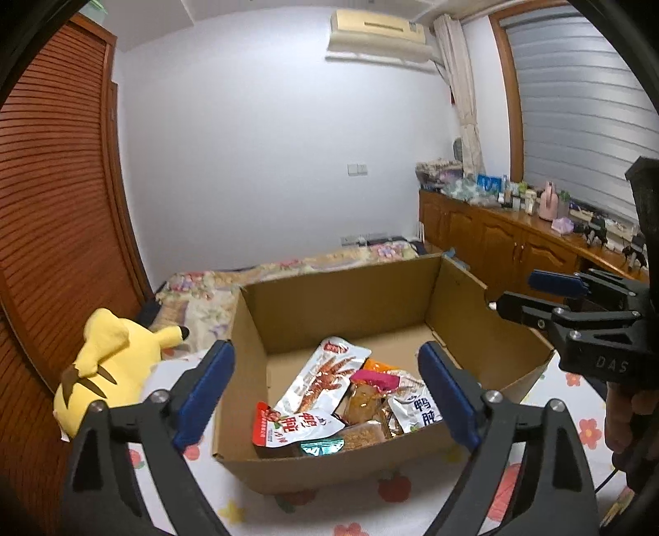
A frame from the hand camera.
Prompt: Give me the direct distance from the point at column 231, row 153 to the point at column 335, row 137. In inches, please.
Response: 32.1 inches

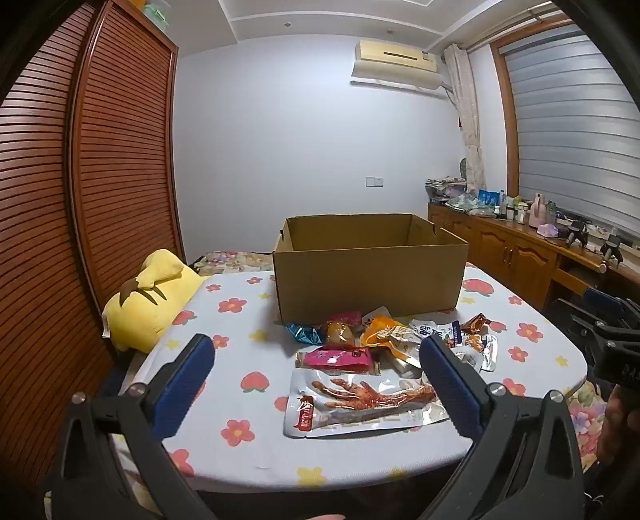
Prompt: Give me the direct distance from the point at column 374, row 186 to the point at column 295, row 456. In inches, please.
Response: 89.8 inches

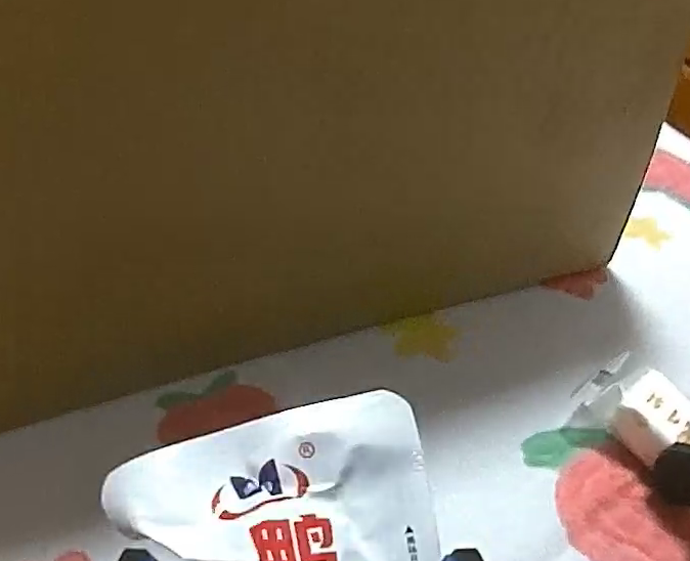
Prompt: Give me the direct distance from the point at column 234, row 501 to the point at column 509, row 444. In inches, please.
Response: 3.6 inches

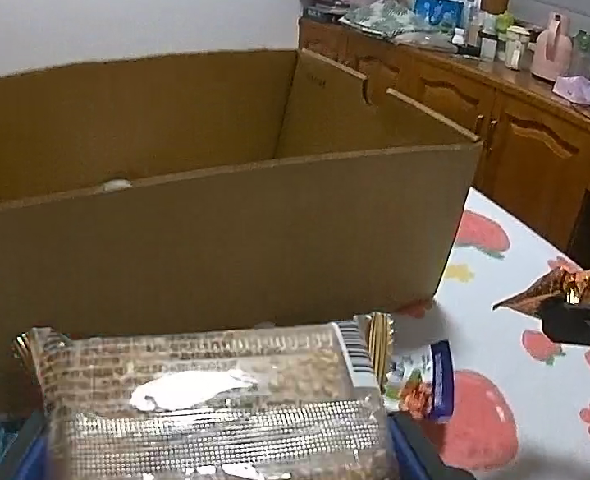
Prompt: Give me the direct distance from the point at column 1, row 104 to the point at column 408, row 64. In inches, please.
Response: 63.8 inches

